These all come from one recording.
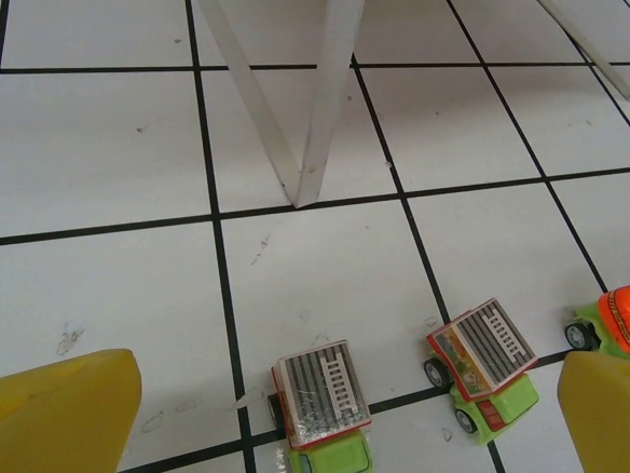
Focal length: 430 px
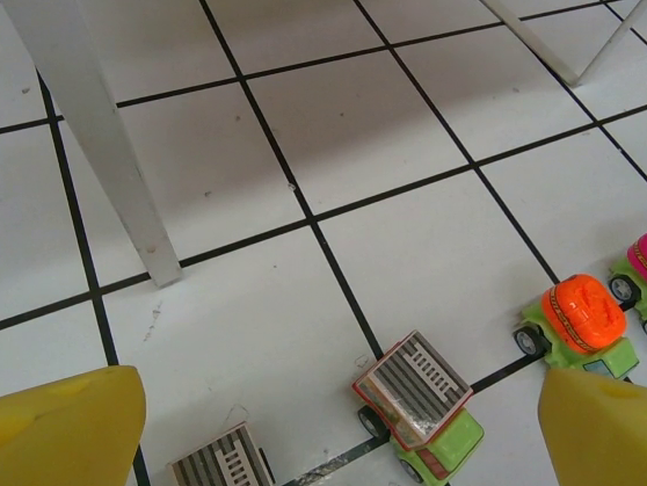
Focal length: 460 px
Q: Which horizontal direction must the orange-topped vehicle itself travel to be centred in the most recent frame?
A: left
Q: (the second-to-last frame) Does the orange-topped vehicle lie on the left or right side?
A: right
